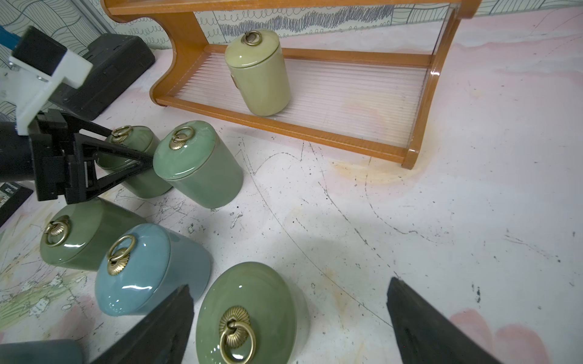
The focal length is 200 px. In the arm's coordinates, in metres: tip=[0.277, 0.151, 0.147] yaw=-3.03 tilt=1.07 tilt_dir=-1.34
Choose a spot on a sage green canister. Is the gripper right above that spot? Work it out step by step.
Sage green canister: pixel (253, 317)
Spot straight below the gripper: (318, 311)
Offset right in the picture ≈ -0.034 m
Offset up in the picture ≈ -0.008 m
Picture right, in the arm's axes = (cos(yaw), sin(yaw)) = (cos(-3.03), sin(-3.03)) = (-0.994, -0.111)
Picture up, in the arm's axes = (-sin(yaw), cos(yaw)) = (0.111, -0.994)
Move = offset right × picture right + offset up × picture up = -0.034 × (-0.994, -0.111) + (-0.008) × (0.111, -0.994) = (0.033, 0.012) m
Target = tip + move = (0.277, 0.151) + (0.033, 0.012) = (0.310, 0.163) m
Distance to move = √(0.033² + 0.012²) = 0.035 m
Lined up (within 0.02 m)? 0.035 ≥ 0.02, so no
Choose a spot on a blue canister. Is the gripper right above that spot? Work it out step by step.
Blue canister: pixel (152, 261)
Spot straight below the gripper: (318, 311)
Offset right in the picture ≈ -0.133 m
Offset up in the picture ≈ 0.031 m
Picture right, in the arm's axes = (cos(yaw), sin(yaw)) = (cos(-3.03), sin(-3.03)) = (-0.994, -0.111)
Picture up, in the arm's axes = (-sin(yaw), cos(yaw)) = (0.111, -0.994)
Move = offset right × picture right + offset up × picture up = -0.133 × (-0.994, -0.111) + 0.031 × (0.111, -0.994) = (0.136, -0.016) m
Target = tip + move = (0.277, 0.151) + (0.136, -0.016) = (0.413, 0.135) m
Distance to move = √(0.136² + (-0.016)²) = 0.137 m
Lined up (within 0.02 m)? 0.137 ≥ 0.02, so no
